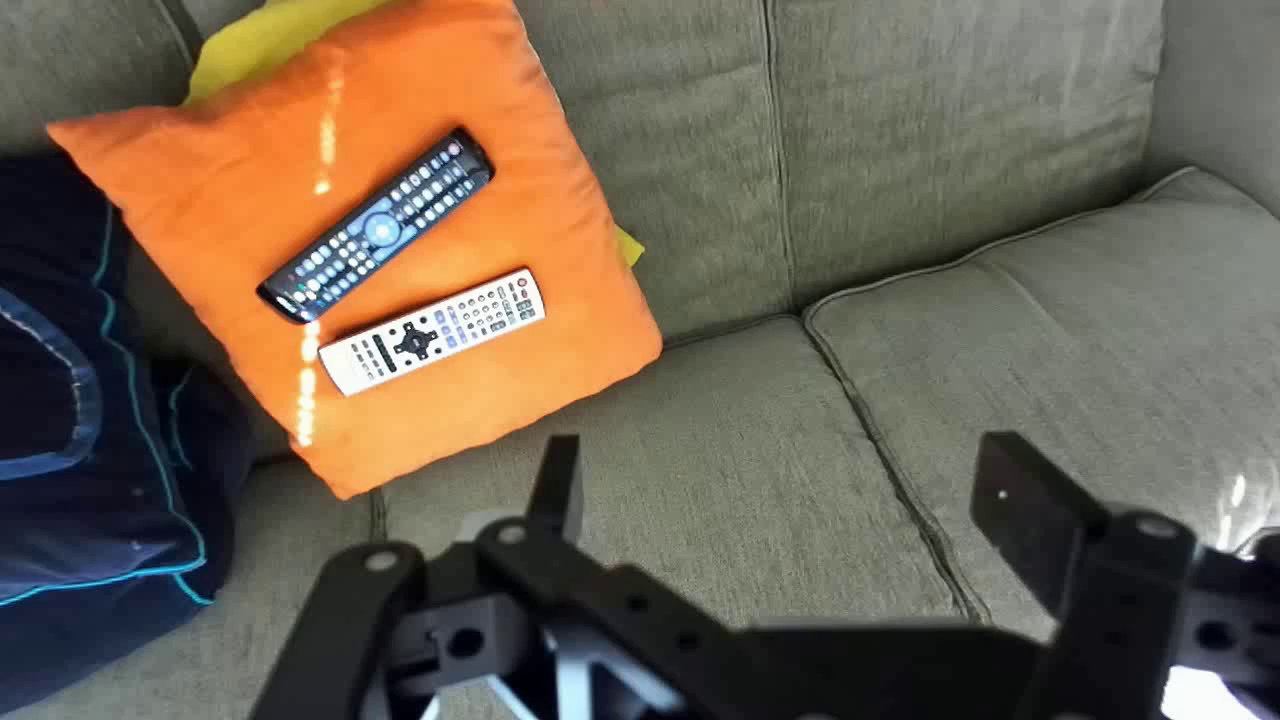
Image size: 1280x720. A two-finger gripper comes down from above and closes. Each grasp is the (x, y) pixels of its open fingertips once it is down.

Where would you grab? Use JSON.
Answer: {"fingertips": [[346, 193], [406, 255]]}

